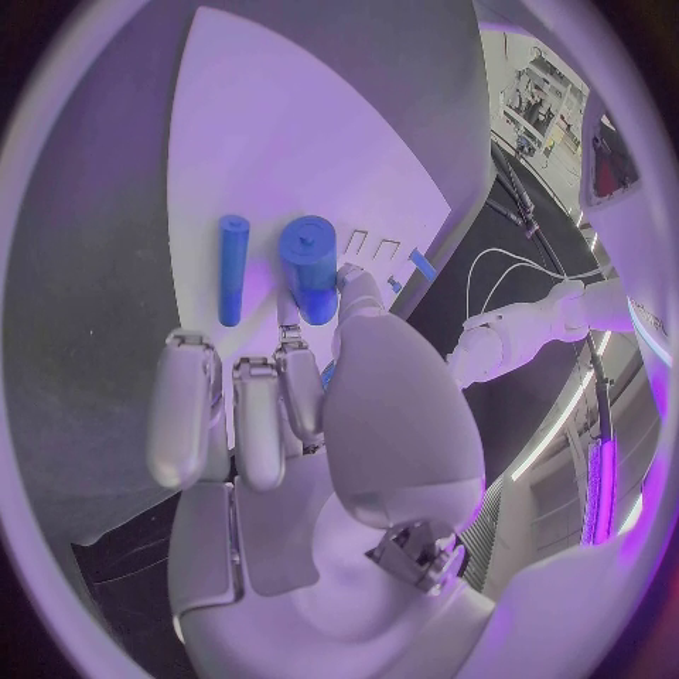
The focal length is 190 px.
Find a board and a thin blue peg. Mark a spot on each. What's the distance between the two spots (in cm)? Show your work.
Board: at (282, 128), depth ≈ 6.5 cm
Thin blue peg: at (231, 268), depth ≈ 8.0 cm
Offset across the image ≈ 5.6 cm
Depth offset = 8.0 − 6.5 = 1.5 cm
Total distance = √(offset across the image² + depth offset²) = √(5.6² + 1.5²) = 5.8 cm
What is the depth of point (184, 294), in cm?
8.4
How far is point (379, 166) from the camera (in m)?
0.117
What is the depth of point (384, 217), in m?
0.163
